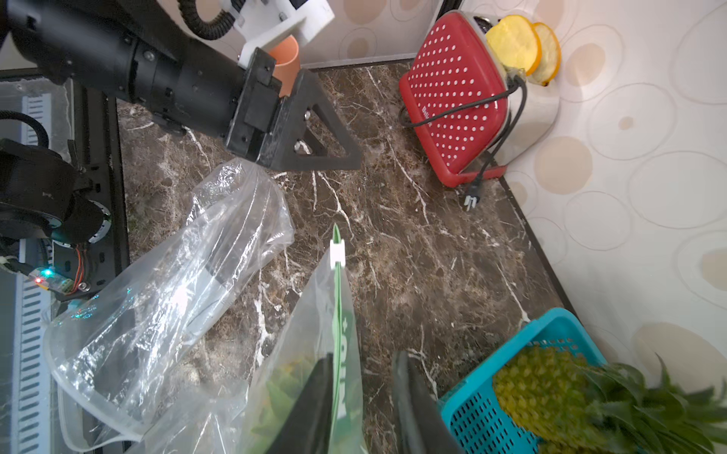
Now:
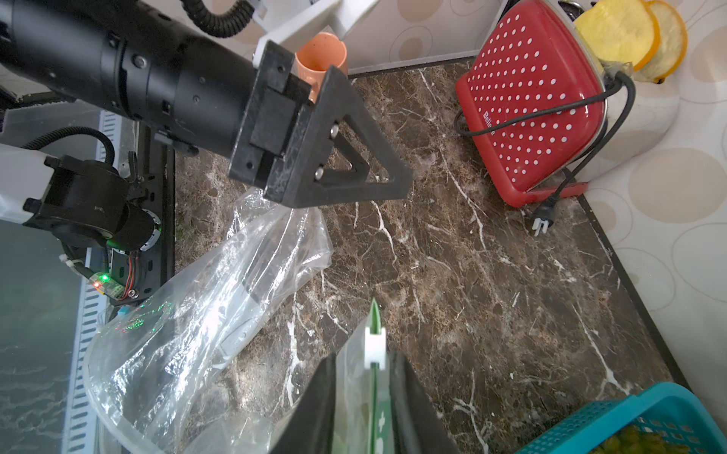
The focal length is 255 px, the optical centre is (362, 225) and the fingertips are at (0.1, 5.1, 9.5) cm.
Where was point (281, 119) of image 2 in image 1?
[267, 105]
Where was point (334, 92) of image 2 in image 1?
[307, 86]
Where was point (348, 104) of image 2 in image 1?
[316, 95]
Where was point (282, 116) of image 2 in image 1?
[267, 103]
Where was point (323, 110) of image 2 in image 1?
[299, 99]
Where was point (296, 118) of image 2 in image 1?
[279, 104]
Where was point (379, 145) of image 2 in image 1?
[339, 128]
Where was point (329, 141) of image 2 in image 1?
[304, 122]
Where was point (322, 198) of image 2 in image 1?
[299, 165]
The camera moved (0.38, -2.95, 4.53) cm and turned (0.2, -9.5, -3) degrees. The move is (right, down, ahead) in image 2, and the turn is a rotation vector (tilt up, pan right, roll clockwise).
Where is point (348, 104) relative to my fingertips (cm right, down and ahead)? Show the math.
Same point in image 1: (316, 95)
Lens distortion: small, but non-square pixels can throw off triangulation
Depth by eye ≈ 12.9 cm
Right of the camera ≈ -0.7 cm
Down from the camera ≈ -5.7 cm
From the fingertips = (right, down, depth) - fingertips = (-0.7, -5.7, 12.9) - (0.1, 5.1, 9.5) = (-0.8, -10.8, 3.4) cm
Between the fingers? no
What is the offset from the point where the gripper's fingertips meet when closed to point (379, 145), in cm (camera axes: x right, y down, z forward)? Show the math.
Same point in image 1: (339, 128)
Lens distortion: small, but non-square pixels can throw off triangulation
Depth by eye ≈ 14.8 cm
Right of the camera ≈ 1.0 cm
Down from the camera ≈ -4.3 cm
From the fingertips = (right, down, depth) - fingertips = (1.0, -4.3, 14.8) - (0.1, 5.1, 9.5) = (0.9, -9.4, 5.3) cm
Between the fingers? no
